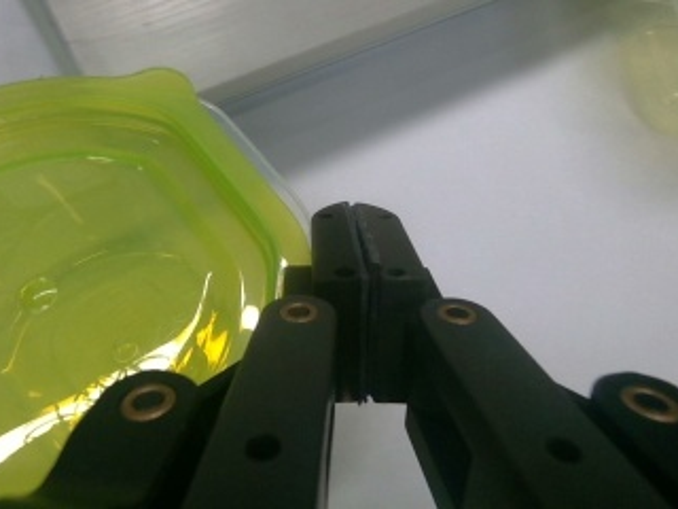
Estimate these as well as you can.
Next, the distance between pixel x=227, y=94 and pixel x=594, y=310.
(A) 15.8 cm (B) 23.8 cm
A

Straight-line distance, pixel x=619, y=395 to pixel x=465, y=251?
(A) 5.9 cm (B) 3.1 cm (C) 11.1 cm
C

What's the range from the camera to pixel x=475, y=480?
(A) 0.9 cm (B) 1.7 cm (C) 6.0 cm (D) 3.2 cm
C

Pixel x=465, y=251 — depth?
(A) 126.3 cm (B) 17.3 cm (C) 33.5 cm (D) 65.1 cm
B

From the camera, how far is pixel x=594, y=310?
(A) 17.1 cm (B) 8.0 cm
A

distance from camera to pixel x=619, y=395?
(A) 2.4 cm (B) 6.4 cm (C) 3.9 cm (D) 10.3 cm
B

